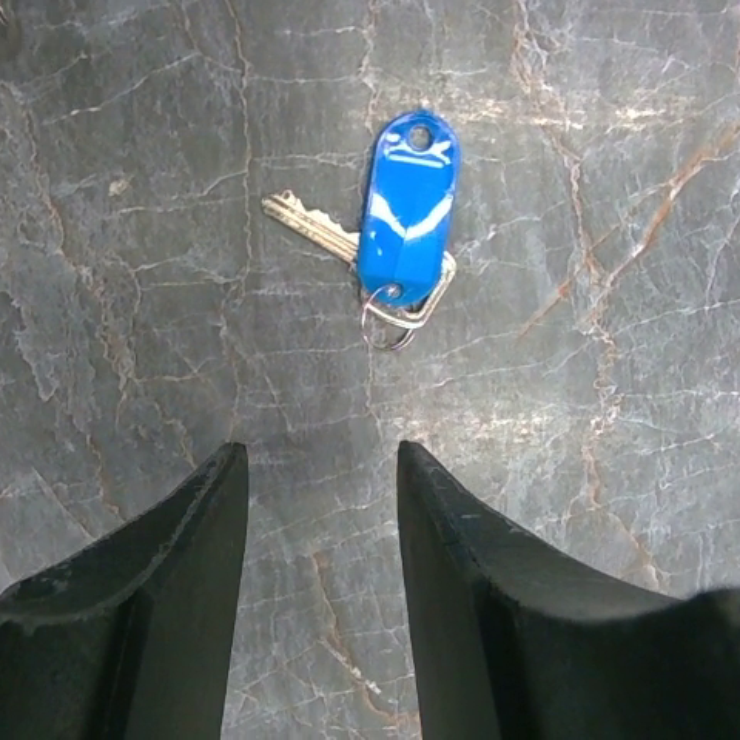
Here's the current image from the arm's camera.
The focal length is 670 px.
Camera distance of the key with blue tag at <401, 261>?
17 centimeters
